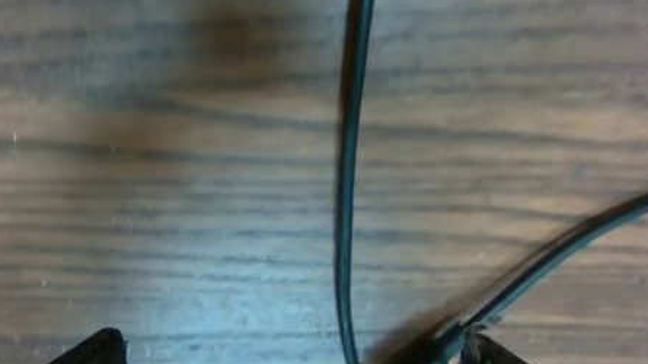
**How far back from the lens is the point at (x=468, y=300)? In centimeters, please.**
Roughly 14.8 cm.

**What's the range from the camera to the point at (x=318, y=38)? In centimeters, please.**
Roughly 11.6 cm.

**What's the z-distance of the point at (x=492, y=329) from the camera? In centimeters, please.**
Roughly 15.3 cm.

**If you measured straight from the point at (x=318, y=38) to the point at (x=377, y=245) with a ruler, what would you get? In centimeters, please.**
Roughly 6.0 cm.

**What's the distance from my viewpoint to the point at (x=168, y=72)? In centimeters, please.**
Roughly 11.4 cm.

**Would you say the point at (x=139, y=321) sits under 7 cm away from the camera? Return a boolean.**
False

